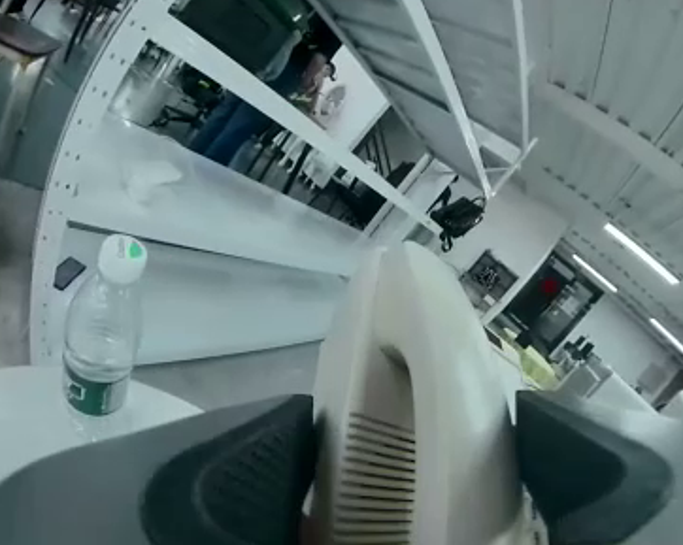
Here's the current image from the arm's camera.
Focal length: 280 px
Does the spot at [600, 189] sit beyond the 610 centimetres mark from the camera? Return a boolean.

False

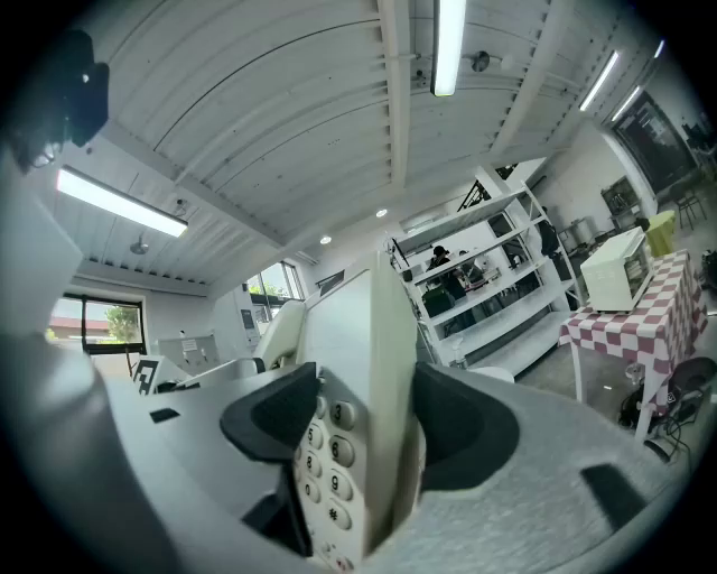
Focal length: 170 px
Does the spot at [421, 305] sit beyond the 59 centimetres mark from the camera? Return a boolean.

True

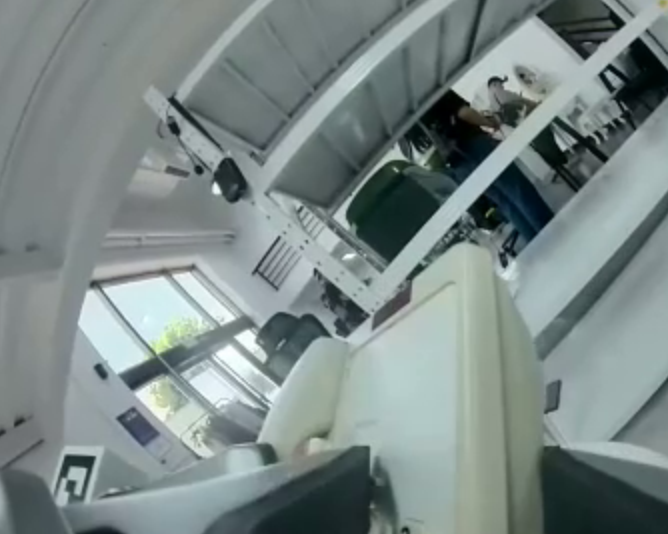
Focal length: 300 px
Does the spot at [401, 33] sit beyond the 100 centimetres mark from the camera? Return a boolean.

False

